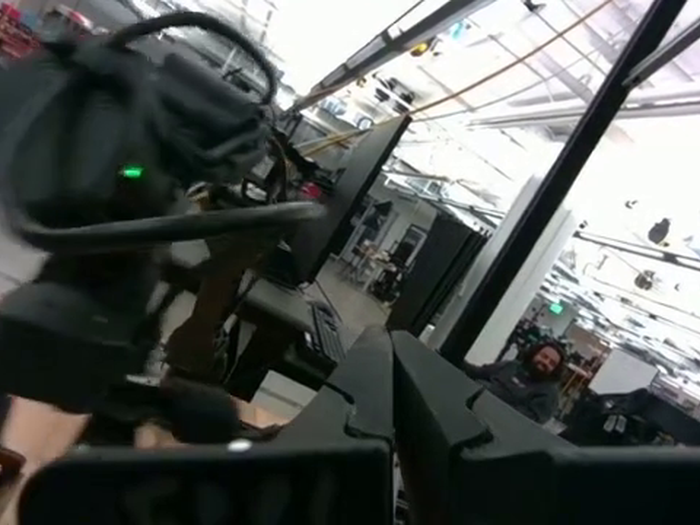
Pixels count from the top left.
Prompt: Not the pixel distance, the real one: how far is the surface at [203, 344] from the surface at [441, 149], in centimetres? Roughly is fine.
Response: Straight line: 454 cm.

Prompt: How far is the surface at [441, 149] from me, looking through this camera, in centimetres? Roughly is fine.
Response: The depth is 485 cm.

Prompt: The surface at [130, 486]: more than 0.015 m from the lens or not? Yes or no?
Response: Yes.

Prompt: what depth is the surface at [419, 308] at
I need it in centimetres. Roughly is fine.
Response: The surface at [419, 308] sits about 441 cm away.

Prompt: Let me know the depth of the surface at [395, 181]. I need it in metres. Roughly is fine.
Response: 4.96 m.

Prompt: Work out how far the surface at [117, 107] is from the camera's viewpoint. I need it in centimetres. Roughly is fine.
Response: Roughly 19 cm from the viewpoint.

